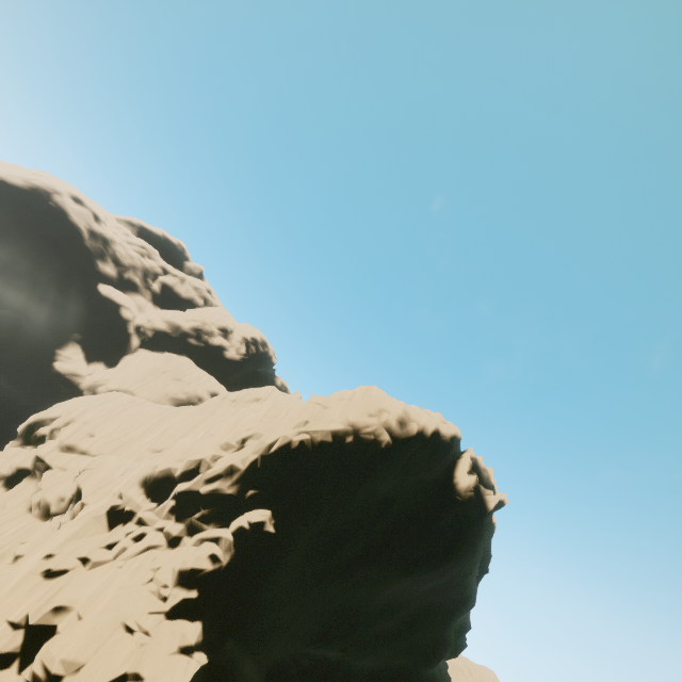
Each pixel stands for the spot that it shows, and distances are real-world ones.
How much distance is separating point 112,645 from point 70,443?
21348mm

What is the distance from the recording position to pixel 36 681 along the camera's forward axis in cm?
1273

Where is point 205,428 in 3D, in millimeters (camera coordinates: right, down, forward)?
(-13472, 8717, 33812)

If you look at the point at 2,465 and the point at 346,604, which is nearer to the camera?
the point at 346,604

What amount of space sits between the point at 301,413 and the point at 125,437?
19.4 meters

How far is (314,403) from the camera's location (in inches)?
909

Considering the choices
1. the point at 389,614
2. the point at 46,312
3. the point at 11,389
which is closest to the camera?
the point at 389,614

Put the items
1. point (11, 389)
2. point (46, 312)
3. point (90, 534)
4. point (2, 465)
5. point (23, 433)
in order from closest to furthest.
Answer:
point (90, 534)
point (2, 465)
point (23, 433)
point (11, 389)
point (46, 312)

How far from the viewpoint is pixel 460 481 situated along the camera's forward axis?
21.7 meters

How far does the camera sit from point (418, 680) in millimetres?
22266

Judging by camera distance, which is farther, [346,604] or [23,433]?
[23,433]

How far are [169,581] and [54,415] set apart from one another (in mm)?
26788

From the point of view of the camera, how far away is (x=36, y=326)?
76625 mm

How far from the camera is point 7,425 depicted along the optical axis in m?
62.6

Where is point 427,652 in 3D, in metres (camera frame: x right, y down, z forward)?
(5.67, 20.35, 22.27)

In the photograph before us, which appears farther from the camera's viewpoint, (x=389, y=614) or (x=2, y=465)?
(x=2, y=465)

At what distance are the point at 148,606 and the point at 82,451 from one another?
19228 millimetres

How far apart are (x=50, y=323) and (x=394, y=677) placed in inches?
3669

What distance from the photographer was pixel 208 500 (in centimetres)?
1870

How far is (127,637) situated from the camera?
1391 centimetres

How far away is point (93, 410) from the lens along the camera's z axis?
32.4 meters

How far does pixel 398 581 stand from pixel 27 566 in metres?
18.9

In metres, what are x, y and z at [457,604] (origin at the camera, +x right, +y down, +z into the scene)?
(8.07, 18.25, 23.59)
